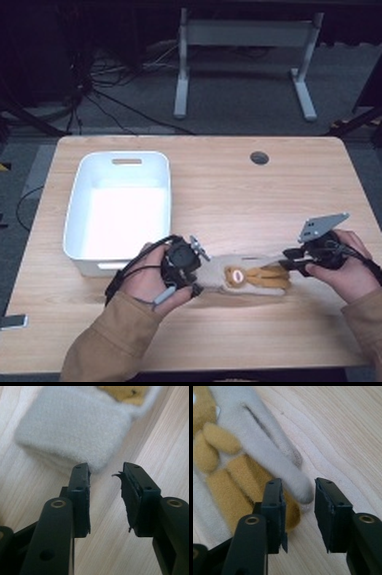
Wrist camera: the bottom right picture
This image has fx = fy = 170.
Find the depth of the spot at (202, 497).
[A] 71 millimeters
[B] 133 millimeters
[B] 133 millimeters
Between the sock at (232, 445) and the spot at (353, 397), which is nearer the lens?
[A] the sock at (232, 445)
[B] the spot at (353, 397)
[A] the sock at (232, 445)
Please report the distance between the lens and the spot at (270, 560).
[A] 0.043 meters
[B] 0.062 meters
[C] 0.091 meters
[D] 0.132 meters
[D] 0.132 meters
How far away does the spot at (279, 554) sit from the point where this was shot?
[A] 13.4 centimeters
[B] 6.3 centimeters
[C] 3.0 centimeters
[A] 13.4 centimeters
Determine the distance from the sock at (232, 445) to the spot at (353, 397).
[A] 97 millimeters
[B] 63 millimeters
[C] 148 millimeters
[C] 148 millimeters
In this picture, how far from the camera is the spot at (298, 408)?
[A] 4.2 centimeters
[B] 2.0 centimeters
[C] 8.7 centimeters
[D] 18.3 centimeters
[D] 18.3 centimeters
